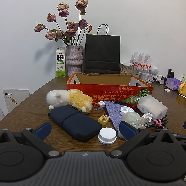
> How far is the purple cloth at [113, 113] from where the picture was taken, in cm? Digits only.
30.5
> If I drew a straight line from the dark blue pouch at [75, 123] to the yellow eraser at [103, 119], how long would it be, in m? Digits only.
0.080
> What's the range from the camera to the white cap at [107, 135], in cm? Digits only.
21.0
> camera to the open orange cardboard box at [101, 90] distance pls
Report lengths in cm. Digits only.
36.7
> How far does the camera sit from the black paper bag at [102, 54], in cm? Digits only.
73.1
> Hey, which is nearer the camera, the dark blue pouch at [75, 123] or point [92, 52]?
dark blue pouch at [75, 123]
